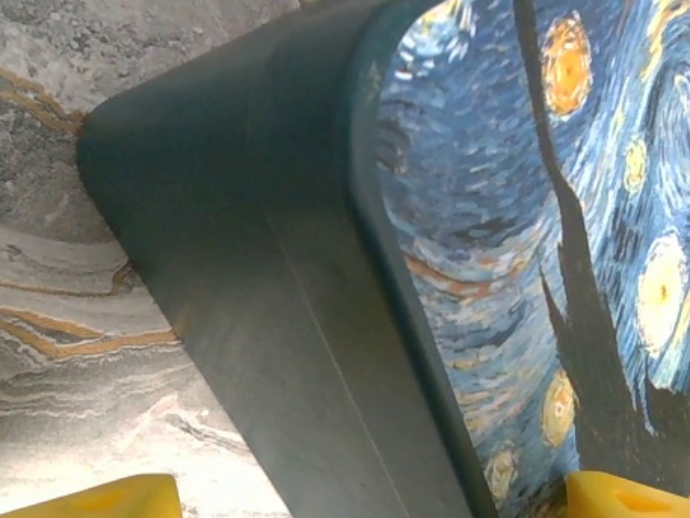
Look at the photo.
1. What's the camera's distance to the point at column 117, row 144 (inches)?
Looks like 3.7 inches.
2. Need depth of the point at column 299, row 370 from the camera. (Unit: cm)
Estimated at 8.7 centimetres.
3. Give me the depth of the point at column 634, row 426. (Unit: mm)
I'd say 106 millimetres.
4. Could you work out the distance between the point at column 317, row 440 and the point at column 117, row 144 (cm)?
Best guess: 5.8 centimetres.
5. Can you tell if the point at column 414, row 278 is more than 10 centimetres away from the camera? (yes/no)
no
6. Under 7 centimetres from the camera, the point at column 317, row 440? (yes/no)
no
